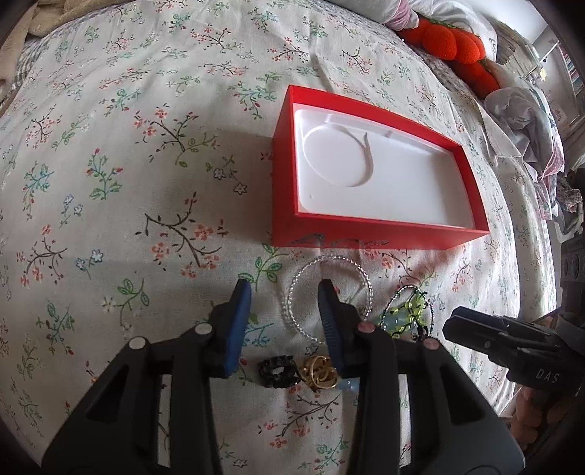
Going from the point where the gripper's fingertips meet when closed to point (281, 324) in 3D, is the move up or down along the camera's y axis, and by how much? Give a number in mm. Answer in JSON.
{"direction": "down", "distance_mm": 23}

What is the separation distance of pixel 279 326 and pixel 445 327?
11.8 centimetres

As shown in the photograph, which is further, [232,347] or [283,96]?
[283,96]

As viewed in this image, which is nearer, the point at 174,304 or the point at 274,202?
the point at 174,304

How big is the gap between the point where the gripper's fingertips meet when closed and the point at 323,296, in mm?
32

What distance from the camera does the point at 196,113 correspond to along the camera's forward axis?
0.158 metres

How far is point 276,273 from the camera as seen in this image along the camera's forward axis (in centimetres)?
14.1

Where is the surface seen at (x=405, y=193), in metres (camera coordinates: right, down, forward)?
(0.087, -0.026, 0.142)

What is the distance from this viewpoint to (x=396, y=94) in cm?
28.1

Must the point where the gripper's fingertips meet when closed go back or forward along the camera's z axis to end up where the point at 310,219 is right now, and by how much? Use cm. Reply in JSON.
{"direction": "back", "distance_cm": 3.1}

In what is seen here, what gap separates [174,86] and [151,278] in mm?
174

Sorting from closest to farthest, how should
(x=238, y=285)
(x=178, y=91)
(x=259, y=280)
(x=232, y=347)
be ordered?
1. (x=232, y=347)
2. (x=238, y=285)
3. (x=259, y=280)
4. (x=178, y=91)

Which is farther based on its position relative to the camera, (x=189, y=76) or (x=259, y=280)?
(x=189, y=76)

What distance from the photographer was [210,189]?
0.467 feet

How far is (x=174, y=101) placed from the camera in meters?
0.158

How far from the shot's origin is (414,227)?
0.110m

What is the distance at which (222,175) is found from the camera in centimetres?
14.8

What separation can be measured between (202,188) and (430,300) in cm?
20.7

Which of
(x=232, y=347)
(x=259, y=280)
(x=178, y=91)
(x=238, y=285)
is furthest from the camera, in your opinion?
(x=178, y=91)

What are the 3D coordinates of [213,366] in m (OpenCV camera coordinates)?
(-0.024, 0.046, 0.064)

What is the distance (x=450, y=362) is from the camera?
0.170ft

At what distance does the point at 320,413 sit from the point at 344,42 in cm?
44.8

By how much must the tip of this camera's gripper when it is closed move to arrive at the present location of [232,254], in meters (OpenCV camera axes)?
(-0.030, -0.020, 0.005)

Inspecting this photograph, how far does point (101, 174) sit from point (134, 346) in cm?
12.9

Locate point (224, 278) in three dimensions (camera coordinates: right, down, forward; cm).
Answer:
(-3.5, 2.9, 13.0)

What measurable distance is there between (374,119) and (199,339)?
177 millimetres

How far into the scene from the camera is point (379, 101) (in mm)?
235
